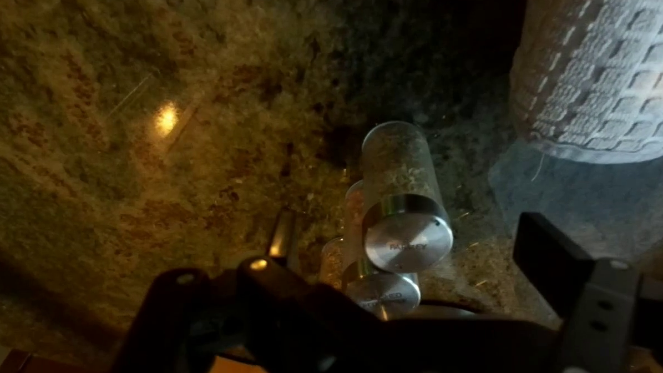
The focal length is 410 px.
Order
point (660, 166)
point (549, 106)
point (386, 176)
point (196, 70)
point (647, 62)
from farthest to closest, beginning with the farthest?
point (660, 166), point (196, 70), point (386, 176), point (549, 106), point (647, 62)

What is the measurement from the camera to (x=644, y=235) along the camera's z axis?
310 millimetres

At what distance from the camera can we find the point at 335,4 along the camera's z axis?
0.722 feet

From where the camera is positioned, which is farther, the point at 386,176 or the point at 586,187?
the point at 586,187

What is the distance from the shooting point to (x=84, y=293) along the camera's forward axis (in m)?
0.393

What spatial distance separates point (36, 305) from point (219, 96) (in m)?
0.323

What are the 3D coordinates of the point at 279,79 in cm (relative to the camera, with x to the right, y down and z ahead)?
(-3.2, -6.6, 24.9)

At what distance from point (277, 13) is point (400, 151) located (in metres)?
0.102

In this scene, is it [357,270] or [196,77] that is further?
[196,77]

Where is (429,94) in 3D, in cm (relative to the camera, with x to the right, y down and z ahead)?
(6.0, -5.6, 25.0)

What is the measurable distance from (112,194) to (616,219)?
0.379m

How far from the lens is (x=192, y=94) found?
0.258m

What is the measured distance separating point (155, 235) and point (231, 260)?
0.217 feet

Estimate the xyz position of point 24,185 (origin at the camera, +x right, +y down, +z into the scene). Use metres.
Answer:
(-0.236, -0.001, 0.312)

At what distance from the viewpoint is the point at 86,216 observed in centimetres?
32.9

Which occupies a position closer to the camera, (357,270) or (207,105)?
(357,270)

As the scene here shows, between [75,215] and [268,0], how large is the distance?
0.788ft

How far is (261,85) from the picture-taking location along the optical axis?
25.2 cm

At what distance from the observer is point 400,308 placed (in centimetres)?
23.7

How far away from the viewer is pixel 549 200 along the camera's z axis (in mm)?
295

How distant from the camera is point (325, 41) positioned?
23.3 cm

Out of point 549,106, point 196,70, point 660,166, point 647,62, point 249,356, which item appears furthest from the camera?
point 249,356

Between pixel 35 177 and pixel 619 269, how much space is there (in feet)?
1.183
